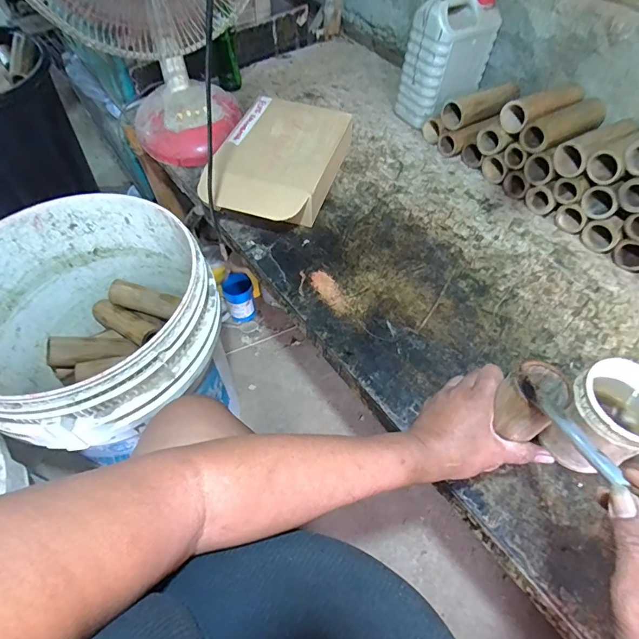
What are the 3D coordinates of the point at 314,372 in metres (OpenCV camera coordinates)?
(-0.015, 0.150, 1.216)

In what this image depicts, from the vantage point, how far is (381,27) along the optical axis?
116.8 centimetres

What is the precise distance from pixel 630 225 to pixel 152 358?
2.578 ft

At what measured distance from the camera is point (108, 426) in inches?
25.14

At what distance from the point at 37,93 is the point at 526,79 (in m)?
1.236

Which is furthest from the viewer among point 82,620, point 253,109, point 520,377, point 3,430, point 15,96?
point 15,96

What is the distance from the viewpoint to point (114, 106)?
119.0 centimetres

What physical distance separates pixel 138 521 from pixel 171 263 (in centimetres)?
70.9

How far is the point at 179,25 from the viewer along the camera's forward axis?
73.2 cm

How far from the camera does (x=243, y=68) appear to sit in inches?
43.46

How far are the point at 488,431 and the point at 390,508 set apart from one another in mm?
644

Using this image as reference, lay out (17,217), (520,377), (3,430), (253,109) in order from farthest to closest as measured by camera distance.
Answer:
(253,109)
(17,217)
(3,430)
(520,377)

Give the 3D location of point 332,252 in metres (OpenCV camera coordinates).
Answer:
(0.022, -0.116, 0.744)

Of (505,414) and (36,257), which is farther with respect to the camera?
(36,257)

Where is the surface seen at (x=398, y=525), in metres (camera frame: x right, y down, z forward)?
(0.180, 0.470, 0.974)

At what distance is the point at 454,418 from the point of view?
438 millimetres

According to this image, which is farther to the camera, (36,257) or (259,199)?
(36,257)

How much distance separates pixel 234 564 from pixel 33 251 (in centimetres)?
75.1

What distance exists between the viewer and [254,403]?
1156mm

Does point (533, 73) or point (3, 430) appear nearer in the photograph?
point (3, 430)

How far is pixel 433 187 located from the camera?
85.4cm

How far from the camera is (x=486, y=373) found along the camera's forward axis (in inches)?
17.78

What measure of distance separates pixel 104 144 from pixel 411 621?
2044 mm
